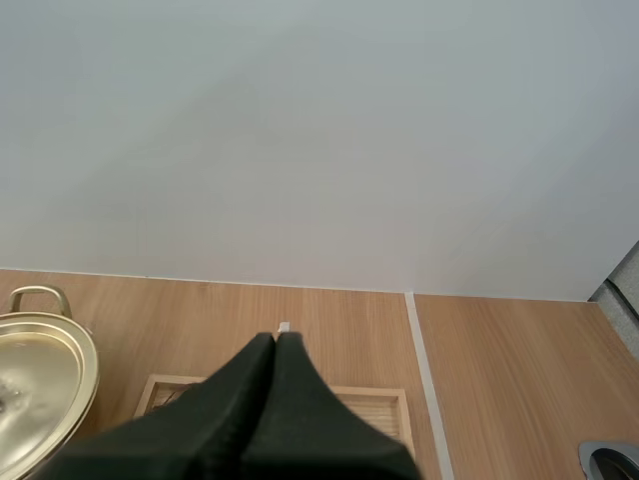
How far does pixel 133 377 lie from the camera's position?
409 millimetres

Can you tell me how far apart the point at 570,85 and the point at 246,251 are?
0.376m

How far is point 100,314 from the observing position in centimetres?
46.4

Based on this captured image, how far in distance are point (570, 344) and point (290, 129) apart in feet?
1.427

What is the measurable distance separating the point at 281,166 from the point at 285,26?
0.131 metres

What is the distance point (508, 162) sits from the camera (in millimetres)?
395

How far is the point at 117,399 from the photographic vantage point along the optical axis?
39.0cm

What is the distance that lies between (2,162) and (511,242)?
0.571 meters

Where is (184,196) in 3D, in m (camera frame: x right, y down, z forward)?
(-0.152, -0.052, 0.425)

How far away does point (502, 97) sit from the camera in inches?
13.71

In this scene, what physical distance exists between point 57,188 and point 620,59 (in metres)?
0.557

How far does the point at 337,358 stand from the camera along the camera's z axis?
0.446 meters

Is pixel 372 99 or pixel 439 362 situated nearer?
pixel 372 99

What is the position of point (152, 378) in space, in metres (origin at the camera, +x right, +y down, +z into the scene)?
(-0.170, 0.135, 0.386)

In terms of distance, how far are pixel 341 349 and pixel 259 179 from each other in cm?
21.7

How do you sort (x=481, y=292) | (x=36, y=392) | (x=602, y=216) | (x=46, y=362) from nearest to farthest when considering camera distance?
(x=36, y=392) → (x=46, y=362) → (x=602, y=216) → (x=481, y=292)

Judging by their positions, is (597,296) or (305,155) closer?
(305,155)

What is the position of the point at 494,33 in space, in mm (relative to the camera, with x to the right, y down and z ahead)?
(141, -171, 312)

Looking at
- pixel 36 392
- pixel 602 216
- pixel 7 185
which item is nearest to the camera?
pixel 36 392

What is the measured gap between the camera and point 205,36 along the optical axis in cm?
31.4

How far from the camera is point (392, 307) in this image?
1.671 feet

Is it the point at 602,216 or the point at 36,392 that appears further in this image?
the point at 602,216

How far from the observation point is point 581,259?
0.490 metres
